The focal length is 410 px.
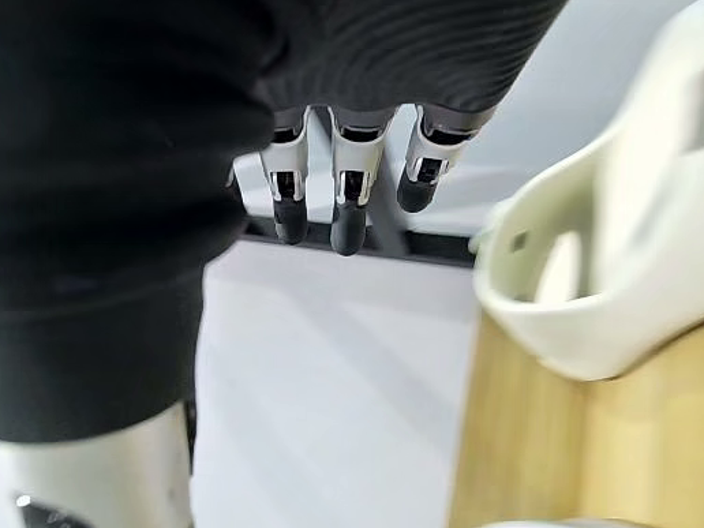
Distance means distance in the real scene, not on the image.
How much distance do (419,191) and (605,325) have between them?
95mm

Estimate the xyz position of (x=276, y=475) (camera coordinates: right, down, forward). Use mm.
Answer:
(-73, 203, 392)

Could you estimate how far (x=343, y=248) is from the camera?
17.7cm

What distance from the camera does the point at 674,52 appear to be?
0.375 feet

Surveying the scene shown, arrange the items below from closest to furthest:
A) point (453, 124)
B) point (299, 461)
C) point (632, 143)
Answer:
1. point (453, 124)
2. point (632, 143)
3. point (299, 461)

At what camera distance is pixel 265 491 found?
39.0cm

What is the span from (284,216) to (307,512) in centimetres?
32.8

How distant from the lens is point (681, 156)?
0.381 feet

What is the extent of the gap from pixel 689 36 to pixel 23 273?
152 mm

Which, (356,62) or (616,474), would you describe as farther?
(616,474)

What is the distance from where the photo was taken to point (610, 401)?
22.5 cm

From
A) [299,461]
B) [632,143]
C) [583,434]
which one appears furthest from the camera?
[299,461]

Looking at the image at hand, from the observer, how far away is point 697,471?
14.0cm

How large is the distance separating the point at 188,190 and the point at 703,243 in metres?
0.143

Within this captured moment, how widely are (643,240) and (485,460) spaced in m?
0.212

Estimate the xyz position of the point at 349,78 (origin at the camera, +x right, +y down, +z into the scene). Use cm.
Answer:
(0.0, -3.0, 6.6)

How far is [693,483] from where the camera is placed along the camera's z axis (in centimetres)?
13.6

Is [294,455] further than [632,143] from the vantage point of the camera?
Yes

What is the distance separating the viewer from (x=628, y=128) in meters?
0.135

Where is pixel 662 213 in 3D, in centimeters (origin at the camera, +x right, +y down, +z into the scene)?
(9.0, -1.5, 12.7)

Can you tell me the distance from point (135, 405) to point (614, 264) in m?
0.157

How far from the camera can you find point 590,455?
24.4 cm

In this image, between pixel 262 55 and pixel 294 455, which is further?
pixel 294 455
